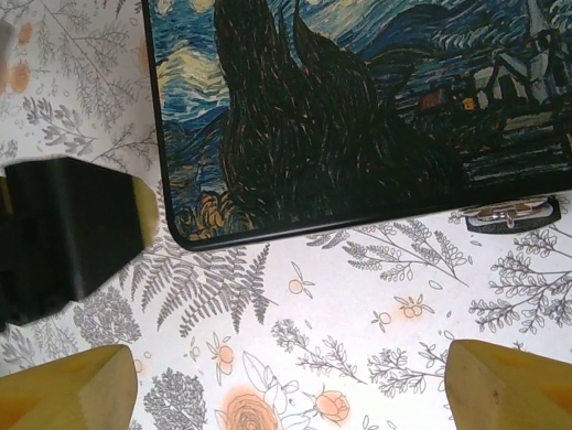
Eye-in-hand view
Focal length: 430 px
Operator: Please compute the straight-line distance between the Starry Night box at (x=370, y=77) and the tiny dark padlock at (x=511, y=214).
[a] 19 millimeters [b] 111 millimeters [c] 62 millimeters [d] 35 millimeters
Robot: c
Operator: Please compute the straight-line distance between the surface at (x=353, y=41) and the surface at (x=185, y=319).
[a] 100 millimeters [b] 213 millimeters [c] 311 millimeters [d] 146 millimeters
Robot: b
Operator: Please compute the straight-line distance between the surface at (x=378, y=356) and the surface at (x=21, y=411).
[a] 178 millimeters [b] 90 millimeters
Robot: a
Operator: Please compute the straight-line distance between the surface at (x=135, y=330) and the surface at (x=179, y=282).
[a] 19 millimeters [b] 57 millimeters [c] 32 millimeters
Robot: b
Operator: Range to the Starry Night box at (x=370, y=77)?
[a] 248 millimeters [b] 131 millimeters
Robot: b
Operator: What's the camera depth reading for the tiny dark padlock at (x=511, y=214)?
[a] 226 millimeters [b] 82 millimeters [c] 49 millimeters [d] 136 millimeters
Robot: d
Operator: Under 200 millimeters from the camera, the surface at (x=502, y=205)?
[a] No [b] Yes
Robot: b
